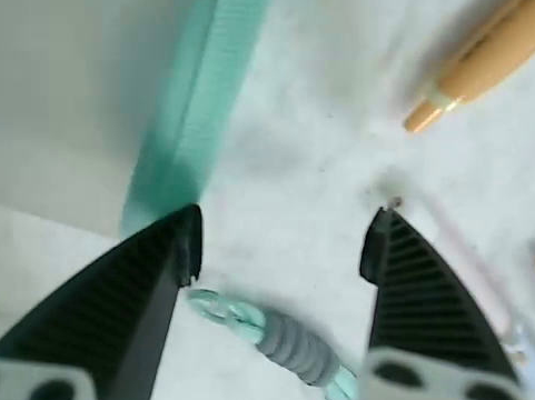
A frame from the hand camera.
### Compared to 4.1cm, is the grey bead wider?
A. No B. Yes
A. No

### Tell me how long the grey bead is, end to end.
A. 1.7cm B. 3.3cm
B. 3.3cm

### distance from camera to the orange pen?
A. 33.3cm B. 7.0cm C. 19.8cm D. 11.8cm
D. 11.8cm

